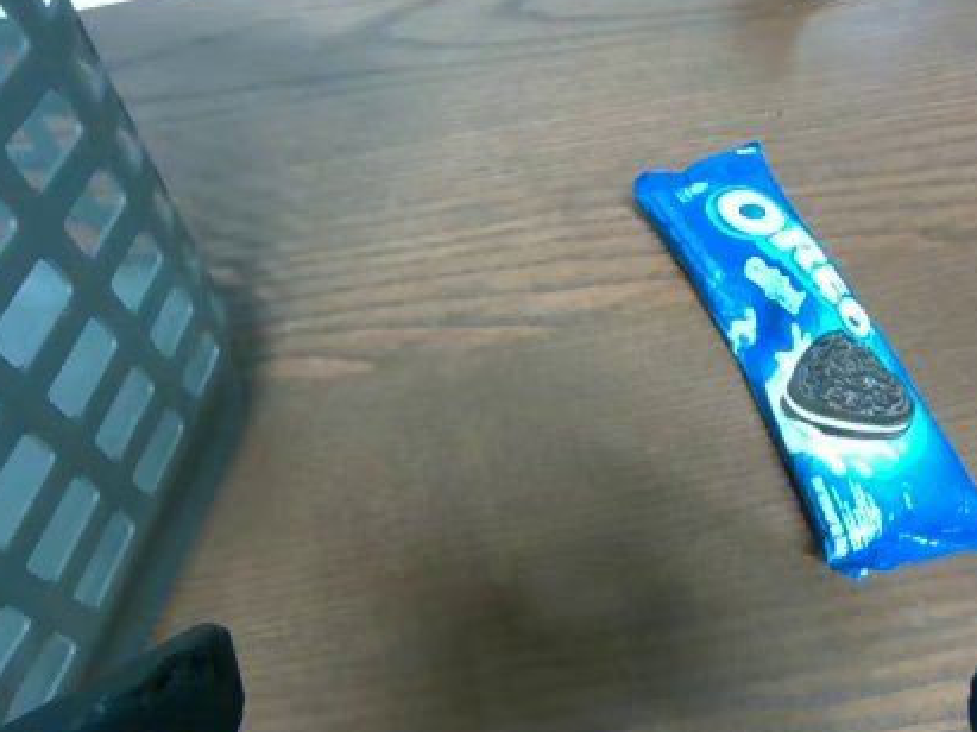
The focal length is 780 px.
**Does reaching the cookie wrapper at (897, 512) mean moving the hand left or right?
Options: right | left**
right

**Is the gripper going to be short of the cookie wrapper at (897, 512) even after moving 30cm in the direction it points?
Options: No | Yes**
No

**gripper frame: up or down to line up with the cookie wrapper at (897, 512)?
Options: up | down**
down

